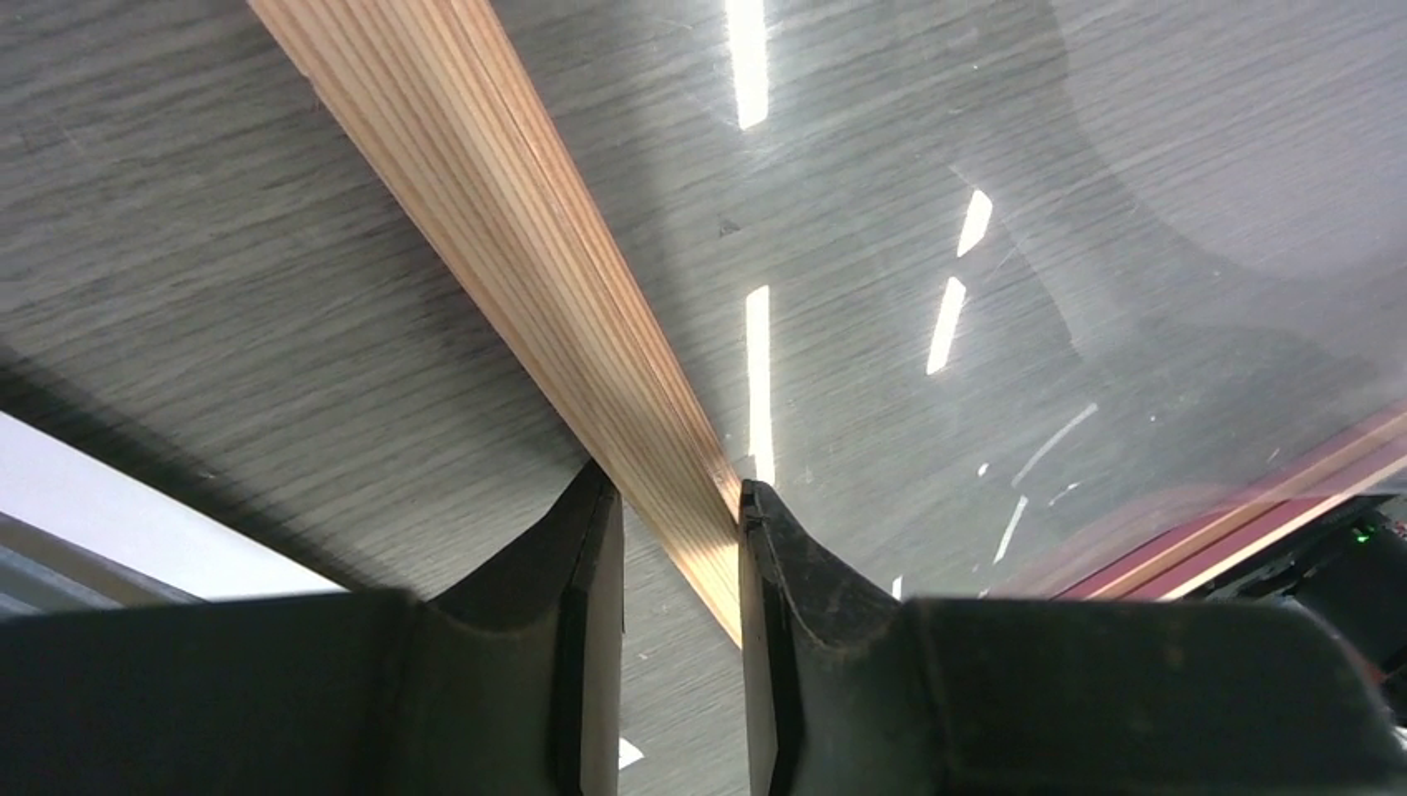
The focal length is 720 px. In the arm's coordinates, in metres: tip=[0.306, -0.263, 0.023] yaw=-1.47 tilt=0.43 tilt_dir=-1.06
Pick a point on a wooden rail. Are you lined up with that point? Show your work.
Wooden rail: pixel (498, 216)
Going straight down, the gripper lands at: (687, 487)
Gap right in the image ≈ -0.028 m
Gap up in the image ≈ 0.069 m
Image right, in the arm's axes = (cos(yaw), sin(yaw)) = (cos(-1.47), sin(-1.47)) = (0.101, -0.995)
Image up, in the arm's axes = (-sin(yaw), cos(yaw)) = (0.995, 0.101)
Move = gap right × image right + gap up × image up = -0.028 × (0.101, -0.995) + 0.069 × (0.995, 0.101) = (0.066, 0.035) m
New position = tip + move = (0.306, -0.263) + (0.066, 0.035) = (0.372, -0.228) m
Length of the move = √(0.066² + 0.035²) = 0.075 m
Lined up (within 0.02 m)? 0.075 ≥ 0.02, so no
